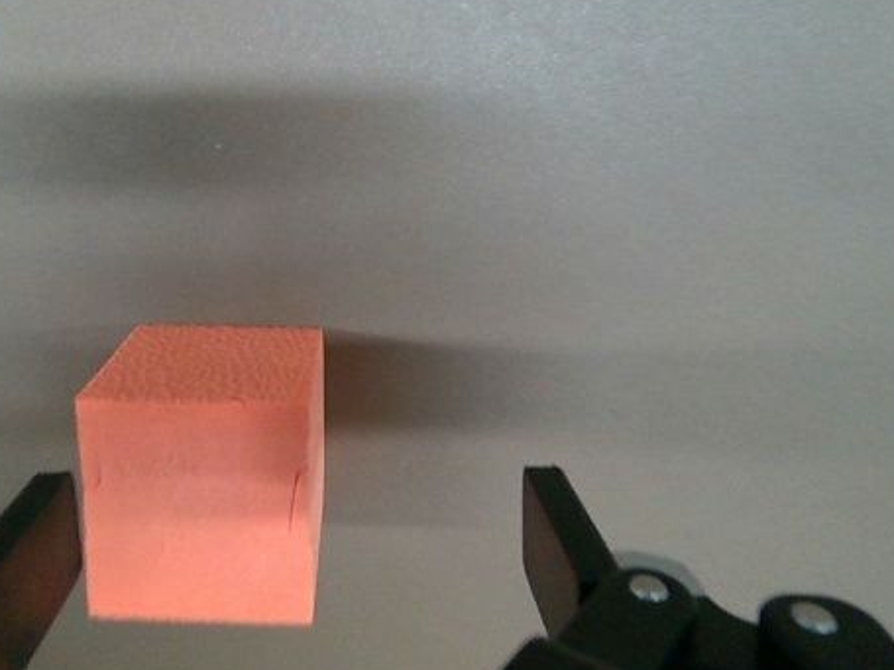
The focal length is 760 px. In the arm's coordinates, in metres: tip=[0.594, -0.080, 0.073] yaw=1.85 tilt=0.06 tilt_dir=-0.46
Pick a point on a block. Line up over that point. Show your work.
Block: at (199, 419)
Where the gripper would land: (305, 496)
Gap right in the picture ≈ -0.023 m
Gap up in the picture ≈ 0.018 m
Picture right, in the arm's axes = (cos(yaw), sin(yaw)) = (cos(1.85), sin(1.85)) = (-0.276, 0.961)
Picture up, in the arm's axes = (-sin(yaw), cos(yaw)) = (-0.961, -0.276)
Move = gap right × picture right + gap up × picture up = -0.023 × (-0.276, 0.961) + 0.018 × (-0.961, -0.276) = (-0.011, -0.027) m
Target = tip + move = (0.594, -0.080) + (-0.011, -0.027) = (0.583, -0.107) m
Length of the move = √((-0.011)² + (-0.027)²) = 0.029 m
Lined up before moving (within 0.02 m)? 0.029 ≥ 0.02, so no
